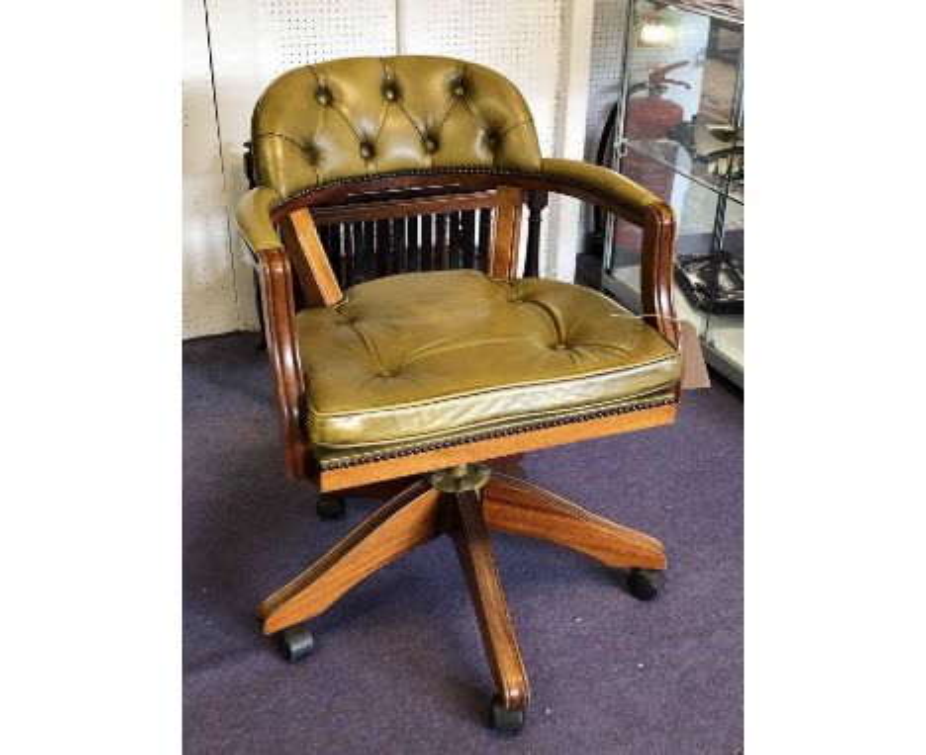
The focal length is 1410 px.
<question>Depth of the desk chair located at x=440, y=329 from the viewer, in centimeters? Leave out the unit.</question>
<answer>194.9</answer>
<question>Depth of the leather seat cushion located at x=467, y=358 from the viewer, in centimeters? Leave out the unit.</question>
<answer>186.6</answer>
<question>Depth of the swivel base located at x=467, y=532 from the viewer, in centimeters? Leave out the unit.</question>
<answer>202.1</answer>
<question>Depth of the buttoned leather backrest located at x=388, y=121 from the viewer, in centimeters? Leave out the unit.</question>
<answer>210.8</answer>
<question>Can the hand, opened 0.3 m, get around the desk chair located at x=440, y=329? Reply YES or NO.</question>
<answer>NO</answer>
